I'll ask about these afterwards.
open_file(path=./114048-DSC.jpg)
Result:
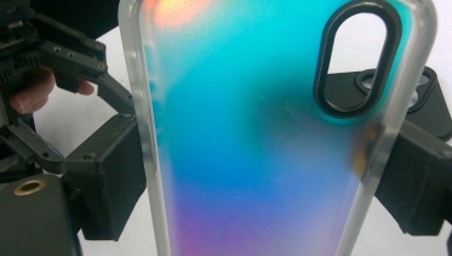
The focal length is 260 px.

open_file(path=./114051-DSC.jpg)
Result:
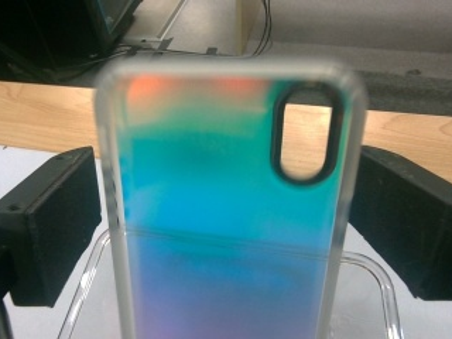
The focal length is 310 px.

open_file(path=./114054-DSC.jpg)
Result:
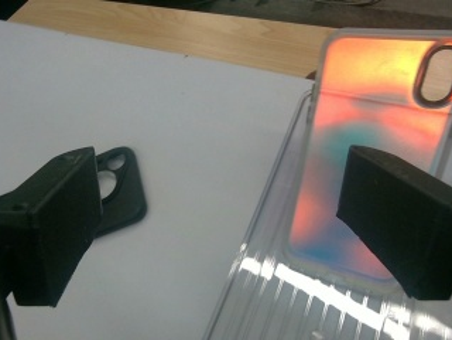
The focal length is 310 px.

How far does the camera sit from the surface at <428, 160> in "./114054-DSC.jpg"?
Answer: 7.3 inches.
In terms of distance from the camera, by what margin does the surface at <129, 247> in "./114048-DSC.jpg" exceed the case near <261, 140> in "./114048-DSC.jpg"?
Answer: 5.6 inches.
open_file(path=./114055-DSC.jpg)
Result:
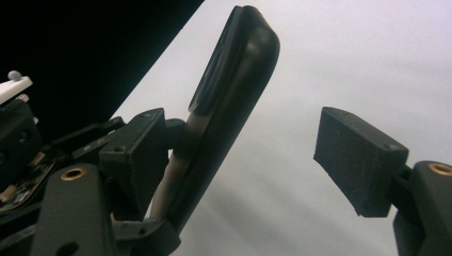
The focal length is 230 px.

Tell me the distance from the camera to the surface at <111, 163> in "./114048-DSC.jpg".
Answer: 2.8 inches.
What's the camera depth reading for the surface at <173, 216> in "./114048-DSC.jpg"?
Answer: 3.8 inches.
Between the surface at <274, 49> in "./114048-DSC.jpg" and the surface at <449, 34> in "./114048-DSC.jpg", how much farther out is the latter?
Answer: 7.2 inches.
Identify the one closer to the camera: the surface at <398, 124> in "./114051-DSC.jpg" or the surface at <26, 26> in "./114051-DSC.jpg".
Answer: The surface at <398, 124> in "./114051-DSC.jpg".
